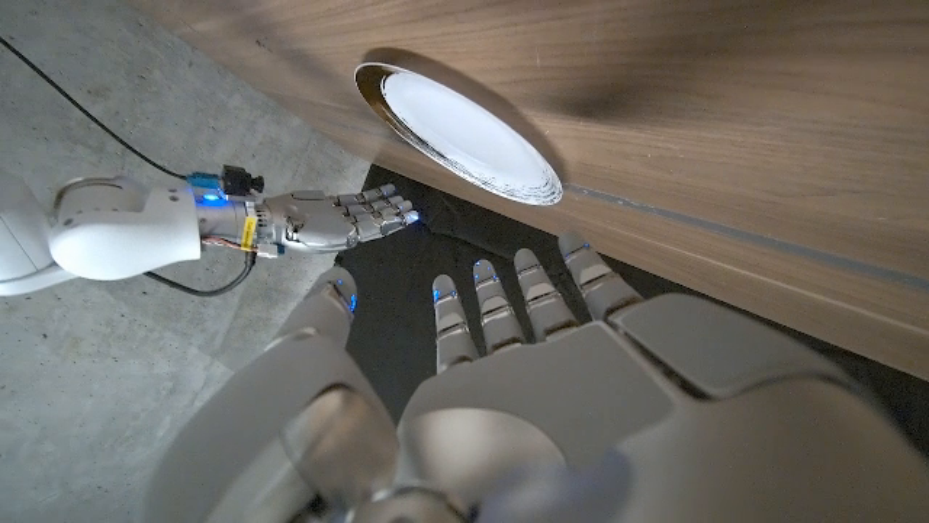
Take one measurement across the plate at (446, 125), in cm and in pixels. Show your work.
Real span ≈ 25.4 cm
Opposite edges: (357, 69), (559, 197)
Apparent span = √((559 − 357)² + (197 − 69)²) = 239 px
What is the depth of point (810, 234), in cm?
23.0
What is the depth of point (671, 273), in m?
0.502
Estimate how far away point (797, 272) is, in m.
0.292
